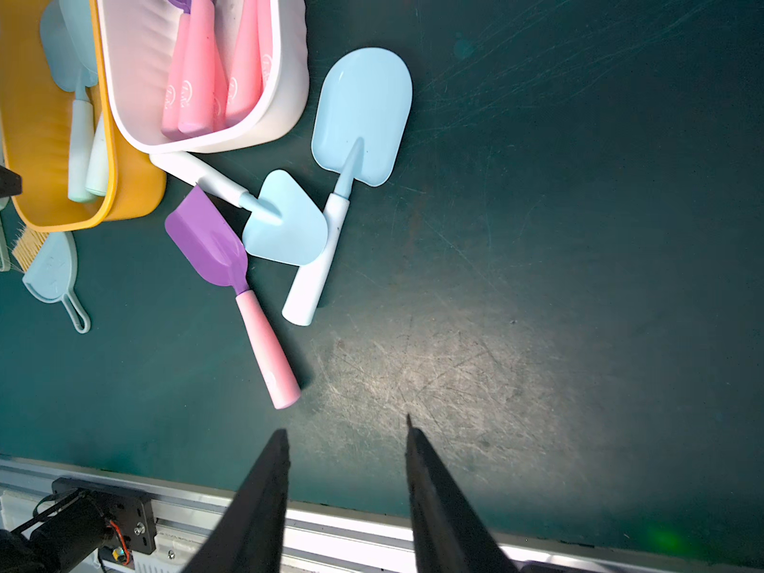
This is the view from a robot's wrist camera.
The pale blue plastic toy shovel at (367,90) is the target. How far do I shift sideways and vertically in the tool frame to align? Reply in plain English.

Aligning the claw with the pale blue plastic toy shovel at (367,90) in the end effector's frame takes 1.8cm right and 9.4cm up.

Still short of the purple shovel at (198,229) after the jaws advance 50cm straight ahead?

No

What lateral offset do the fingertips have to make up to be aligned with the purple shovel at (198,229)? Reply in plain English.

The lateral move that lines the hand up with the purple shovel at (198,229) is 13.6cm left.

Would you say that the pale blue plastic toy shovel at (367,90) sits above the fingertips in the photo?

Yes.

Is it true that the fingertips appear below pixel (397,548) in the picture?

No.

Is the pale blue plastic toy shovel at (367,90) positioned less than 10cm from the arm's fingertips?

No

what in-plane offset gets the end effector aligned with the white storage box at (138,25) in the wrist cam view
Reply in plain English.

Relative to where the gripper currently aims, the white storage box lies 17.7cm left and 14.2cm up.

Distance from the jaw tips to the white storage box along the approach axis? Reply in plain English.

Counting only the direction the gripper points, the white storage box is ahead of the jaw tips by 27.3cm.

